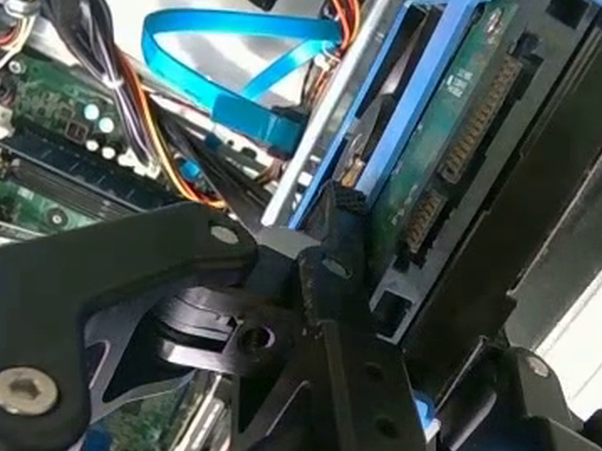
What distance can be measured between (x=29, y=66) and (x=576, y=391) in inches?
15.38

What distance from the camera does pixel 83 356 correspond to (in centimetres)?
7.6

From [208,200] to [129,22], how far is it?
104 millimetres

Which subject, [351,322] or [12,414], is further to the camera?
[351,322]

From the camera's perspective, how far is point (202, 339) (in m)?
0.107

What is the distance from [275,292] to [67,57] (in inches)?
11.54

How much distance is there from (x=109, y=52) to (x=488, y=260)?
22.6 centimetres

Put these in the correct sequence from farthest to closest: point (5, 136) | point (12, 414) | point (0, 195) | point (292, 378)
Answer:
point (0, 195) > point (5, 136) > point (292, 378) > point (12, 414)

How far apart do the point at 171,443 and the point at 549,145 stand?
0.318m

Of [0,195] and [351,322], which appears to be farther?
[0,195]

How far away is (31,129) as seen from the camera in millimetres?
372

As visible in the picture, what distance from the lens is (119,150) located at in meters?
0.369

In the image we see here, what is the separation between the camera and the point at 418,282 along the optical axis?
0.124 meters

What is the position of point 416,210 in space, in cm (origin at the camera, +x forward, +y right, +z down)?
(12.7, 2.2, -0.3)

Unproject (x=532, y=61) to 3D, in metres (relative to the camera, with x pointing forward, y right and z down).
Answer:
(0.110, 0.038, -0.027)

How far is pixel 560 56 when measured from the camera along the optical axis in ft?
0.353

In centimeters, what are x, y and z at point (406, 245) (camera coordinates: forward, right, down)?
(12.6, 2.0, 0.4)

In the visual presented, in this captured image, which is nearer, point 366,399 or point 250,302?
point 366,399

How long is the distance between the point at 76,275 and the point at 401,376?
0.045m

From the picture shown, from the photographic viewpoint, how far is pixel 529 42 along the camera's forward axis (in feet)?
0.362

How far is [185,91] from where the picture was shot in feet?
0.615

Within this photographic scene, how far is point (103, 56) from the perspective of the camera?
29.7cm

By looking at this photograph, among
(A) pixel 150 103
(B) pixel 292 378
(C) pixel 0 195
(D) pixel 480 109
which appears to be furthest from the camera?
(C) pixel 0 195
